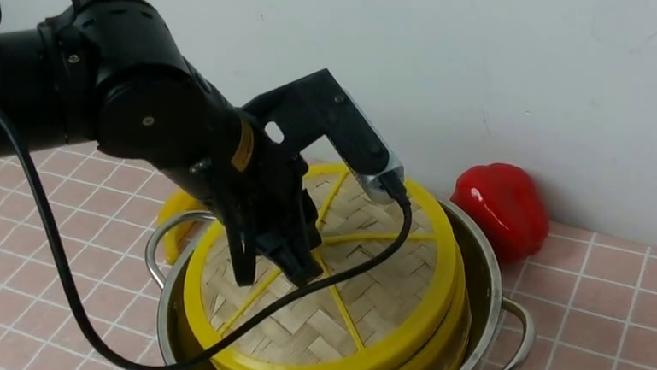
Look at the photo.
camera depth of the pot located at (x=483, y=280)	0.618 metres.
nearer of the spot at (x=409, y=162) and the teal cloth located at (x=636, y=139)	Not in this picture.
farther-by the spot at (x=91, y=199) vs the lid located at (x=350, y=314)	0.297 metres.
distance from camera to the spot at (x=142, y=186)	0.868 metres.
